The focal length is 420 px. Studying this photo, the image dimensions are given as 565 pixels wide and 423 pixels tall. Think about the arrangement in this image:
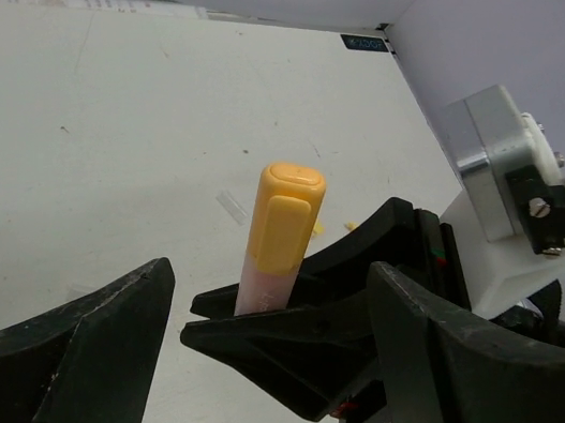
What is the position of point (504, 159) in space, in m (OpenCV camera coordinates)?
(0.067, -0.016, 0.127)

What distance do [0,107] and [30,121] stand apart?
1.15 inches

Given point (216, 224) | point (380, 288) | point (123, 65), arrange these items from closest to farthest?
point (380, 288)
point (216, 224)
point (123, 65)

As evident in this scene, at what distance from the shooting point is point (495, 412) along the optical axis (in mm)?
60

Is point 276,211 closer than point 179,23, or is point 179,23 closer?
point 276,211

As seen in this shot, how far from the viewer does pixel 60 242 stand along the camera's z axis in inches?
15.41

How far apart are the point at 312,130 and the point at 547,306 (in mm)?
464

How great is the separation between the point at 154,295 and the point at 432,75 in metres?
0.798

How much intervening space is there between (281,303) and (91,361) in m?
0.108

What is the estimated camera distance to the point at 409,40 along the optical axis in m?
0.833

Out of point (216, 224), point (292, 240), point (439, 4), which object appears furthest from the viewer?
point (439, 4)

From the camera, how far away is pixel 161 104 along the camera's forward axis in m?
0.508

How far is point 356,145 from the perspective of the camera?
2.105 feet

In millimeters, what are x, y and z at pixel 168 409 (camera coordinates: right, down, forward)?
(-103, 180, 374)

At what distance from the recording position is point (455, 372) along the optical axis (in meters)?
0.074

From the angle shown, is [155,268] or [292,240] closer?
[155,268]

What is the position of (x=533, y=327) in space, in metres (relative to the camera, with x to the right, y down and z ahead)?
(0.110, 0.051, 0.182)

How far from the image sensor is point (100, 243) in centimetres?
40.8

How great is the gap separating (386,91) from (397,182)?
0.187 m

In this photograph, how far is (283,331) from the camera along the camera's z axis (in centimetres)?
18.0

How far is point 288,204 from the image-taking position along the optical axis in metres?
0.147

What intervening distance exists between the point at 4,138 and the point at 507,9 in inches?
28.89
